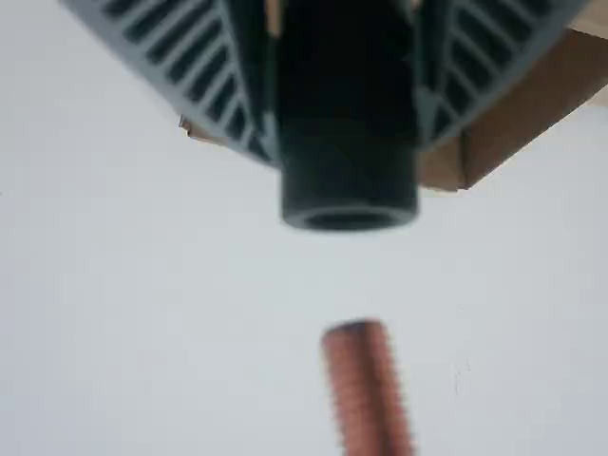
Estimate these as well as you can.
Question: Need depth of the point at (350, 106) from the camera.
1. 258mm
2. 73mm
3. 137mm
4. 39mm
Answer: 2.

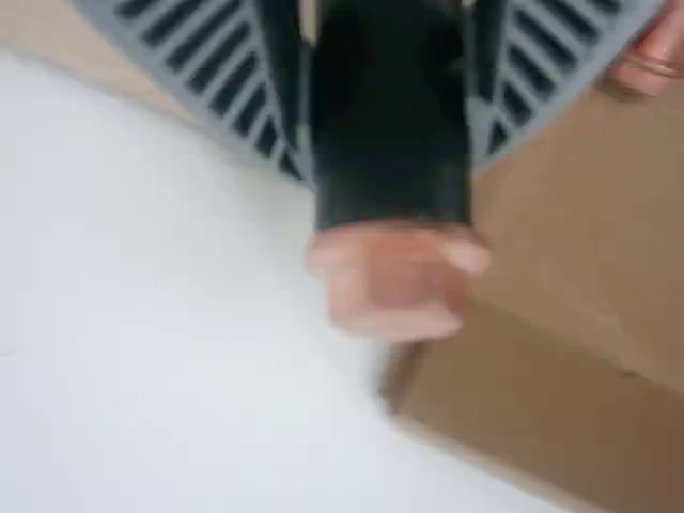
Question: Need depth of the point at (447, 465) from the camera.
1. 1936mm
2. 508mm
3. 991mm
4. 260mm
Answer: 4.

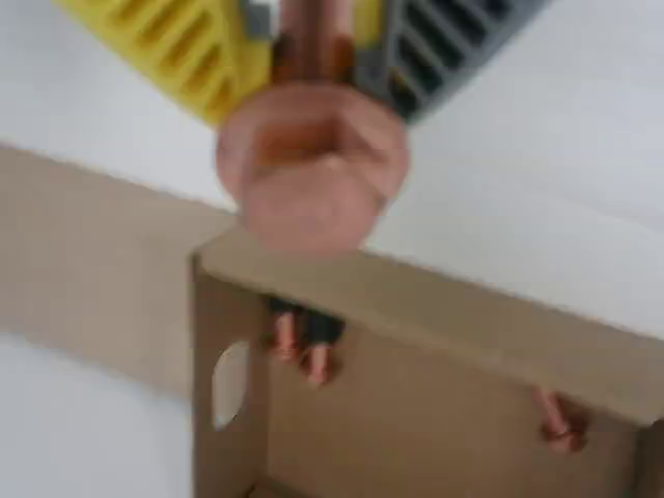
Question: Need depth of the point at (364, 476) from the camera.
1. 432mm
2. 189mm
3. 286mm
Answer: 3.

